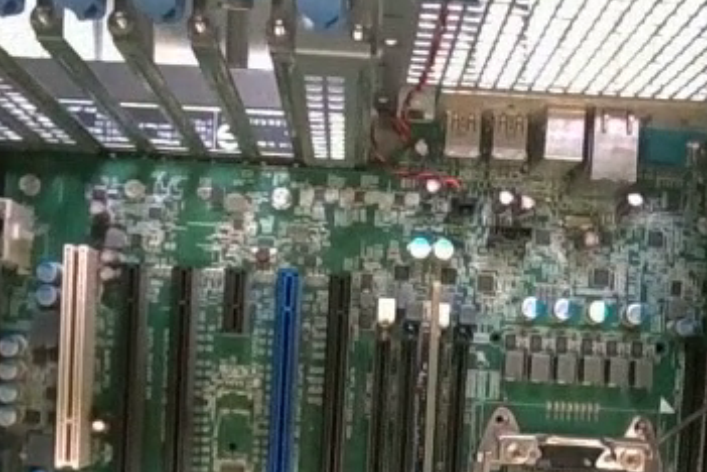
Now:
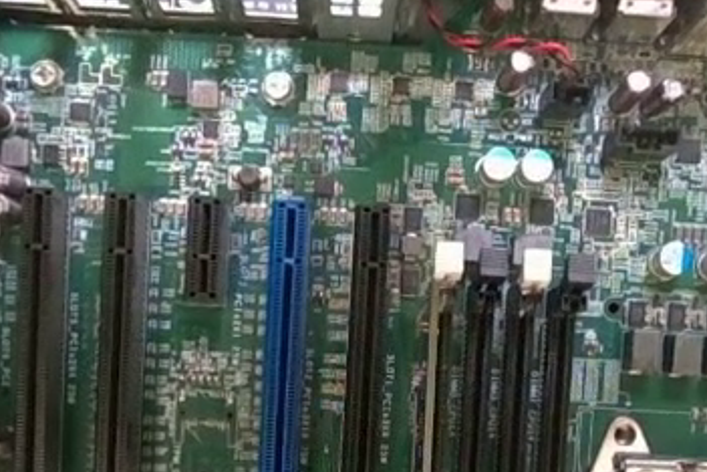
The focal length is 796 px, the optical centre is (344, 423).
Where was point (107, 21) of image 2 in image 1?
[172, 155]
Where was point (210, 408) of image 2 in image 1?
[237, 401]
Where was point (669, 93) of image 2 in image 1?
[525, 205]
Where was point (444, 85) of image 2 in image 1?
[386, 196]
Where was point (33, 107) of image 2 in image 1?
[125, 210]
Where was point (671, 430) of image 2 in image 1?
[533, 416]
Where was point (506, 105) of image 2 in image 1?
[426, 209]
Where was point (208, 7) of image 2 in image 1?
[236, 146]
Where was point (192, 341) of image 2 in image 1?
[226, 359]
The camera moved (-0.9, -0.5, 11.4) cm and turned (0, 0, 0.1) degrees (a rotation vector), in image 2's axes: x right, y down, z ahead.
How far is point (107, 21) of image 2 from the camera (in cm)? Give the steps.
Same point in image 1: (172, 155)
Lens distortion: small
Corrected for the turn = (172, 155) rotated by (0, 0, -0.1) degrees = (172, 155)
Parallax in y = 155 - 21 = 134 px
Pixels from centre = 155 - 423 = -268 px
Depth = (focal length · move down - pixels from centre · move ahead) / parallax = (796 · (-0.5) - (-268) · 11.4) / 134 = (-398 - (-3055.2)) / 134 = 2657.2 / 134 = 19.8 cm
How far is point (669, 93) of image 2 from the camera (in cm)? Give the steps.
Same point in image 1: (525, 205)
Lens distortion: small
Corrected for the turn = (525, 205) rotated by (0, 0, -0.1) degrees = (525, 205)
Parallax in x = 525 - 669 = -144 px
Pixels from centre = 525 - 344 = 181 px
Depth = (focal length · move right - pixels from centre · move ahead) / parallax = (796 · (-0.9) - 181 · 11.4) / (-144) = (-716.4 - 2063.4) / (-144) = -2779.8 / (-144) = 19.3 cm
